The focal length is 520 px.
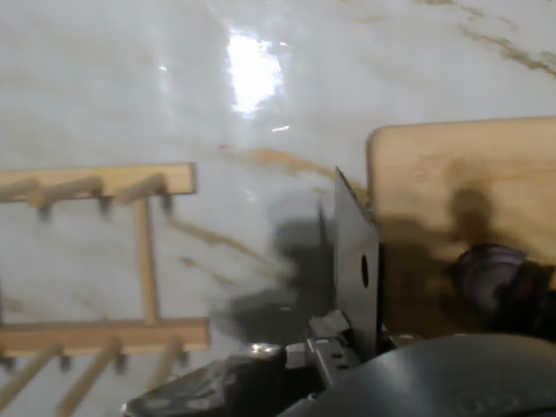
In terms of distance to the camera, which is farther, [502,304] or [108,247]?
[108,247]

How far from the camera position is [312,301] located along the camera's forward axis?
1.257 ft

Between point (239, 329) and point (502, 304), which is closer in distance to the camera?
point (502, 304)

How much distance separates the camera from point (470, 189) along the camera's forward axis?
0.356 metres

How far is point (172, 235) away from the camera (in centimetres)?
37.4

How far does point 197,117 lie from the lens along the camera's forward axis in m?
0.363

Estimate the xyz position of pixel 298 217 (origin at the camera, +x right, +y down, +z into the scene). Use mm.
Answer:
(14, 6, 375)

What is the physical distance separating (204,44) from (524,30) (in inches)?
8.45

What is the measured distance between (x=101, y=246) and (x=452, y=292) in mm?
249

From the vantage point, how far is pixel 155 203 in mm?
371

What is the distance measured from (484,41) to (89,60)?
10.53 inches

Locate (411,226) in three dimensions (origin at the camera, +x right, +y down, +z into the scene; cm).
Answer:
(9.0, 1.2, 35.9)

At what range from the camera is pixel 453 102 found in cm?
36.6

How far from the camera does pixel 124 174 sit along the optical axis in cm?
34.8

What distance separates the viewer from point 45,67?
1.163ft

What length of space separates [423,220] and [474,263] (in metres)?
0.043

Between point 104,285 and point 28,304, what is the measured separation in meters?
0.058

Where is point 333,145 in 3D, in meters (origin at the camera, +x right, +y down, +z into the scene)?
(0.038, -0.044, 0.368)

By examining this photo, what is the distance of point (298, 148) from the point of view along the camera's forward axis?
0.368m

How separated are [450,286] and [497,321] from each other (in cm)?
3.6
